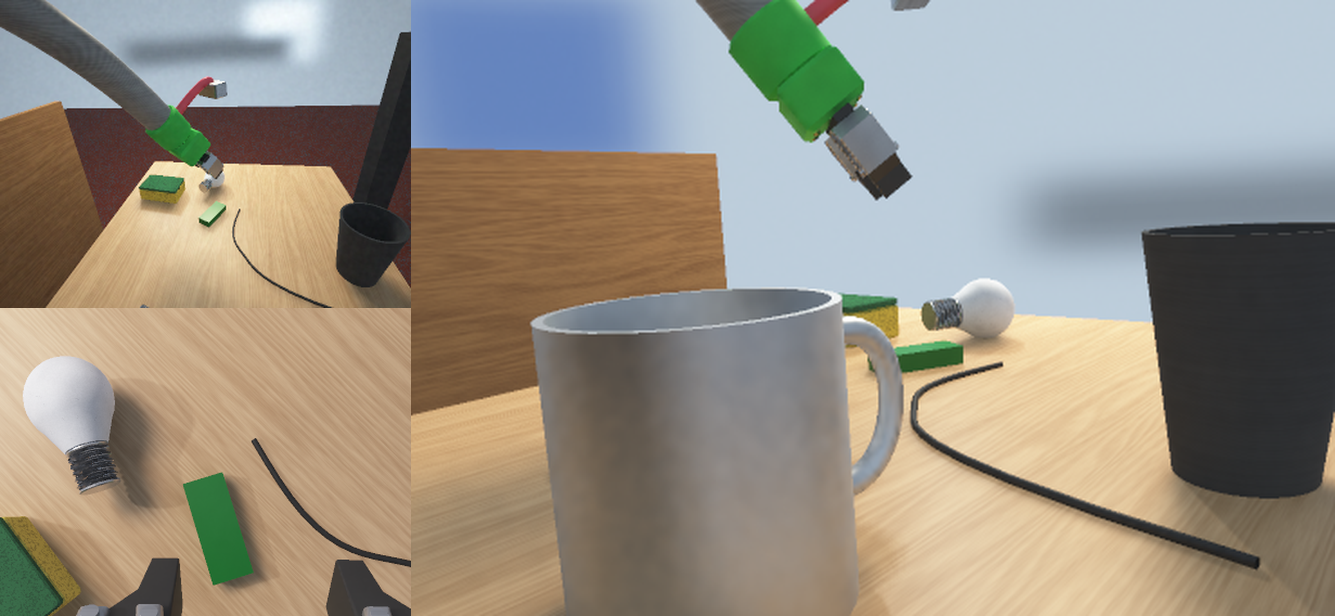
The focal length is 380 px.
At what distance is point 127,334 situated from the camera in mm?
273

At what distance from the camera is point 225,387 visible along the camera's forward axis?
10.46 inches

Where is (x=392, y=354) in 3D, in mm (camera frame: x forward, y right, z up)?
(264, 130, 74)

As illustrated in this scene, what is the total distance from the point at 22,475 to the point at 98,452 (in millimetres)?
70

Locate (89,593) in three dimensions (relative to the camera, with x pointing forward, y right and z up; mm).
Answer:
(252, -76, -86)

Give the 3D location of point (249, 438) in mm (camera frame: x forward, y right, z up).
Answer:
(261, 30, 15)

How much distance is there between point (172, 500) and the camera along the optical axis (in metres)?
0.257

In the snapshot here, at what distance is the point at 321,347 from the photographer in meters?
0.267

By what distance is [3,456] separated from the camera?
0.870ft

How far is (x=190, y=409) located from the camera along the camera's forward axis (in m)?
0.265

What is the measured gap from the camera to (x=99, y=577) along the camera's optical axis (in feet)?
0.829

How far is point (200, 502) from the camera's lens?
0.243 m

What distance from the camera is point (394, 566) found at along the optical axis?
0.246 m
